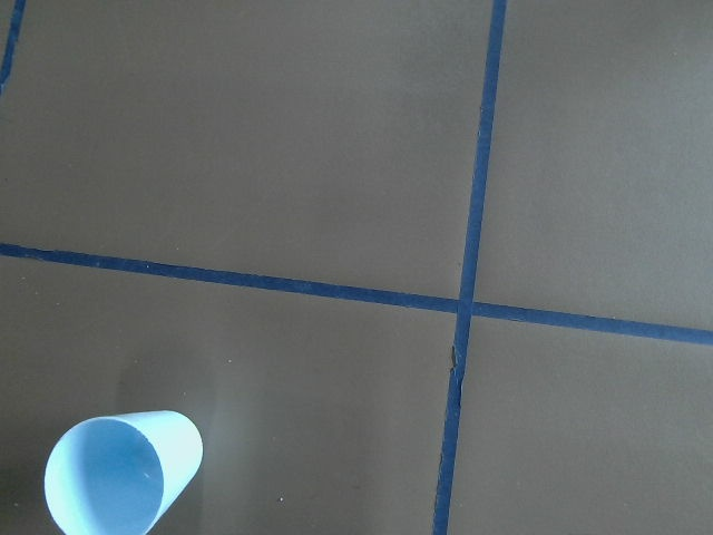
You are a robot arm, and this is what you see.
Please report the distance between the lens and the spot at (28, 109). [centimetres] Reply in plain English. Somewhere near 42.7 cm.
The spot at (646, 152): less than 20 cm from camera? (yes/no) No
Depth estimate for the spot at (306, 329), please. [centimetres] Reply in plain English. 39.0 cm, roughly.
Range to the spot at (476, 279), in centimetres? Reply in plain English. Maybe 38.3 cm.
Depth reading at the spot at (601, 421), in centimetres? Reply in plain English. It's 36.6 cm away.
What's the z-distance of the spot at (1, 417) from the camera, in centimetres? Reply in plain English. About 40.3 cm.
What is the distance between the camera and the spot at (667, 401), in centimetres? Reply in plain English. The camera is 36.4 cm from the spot at (667, 401).
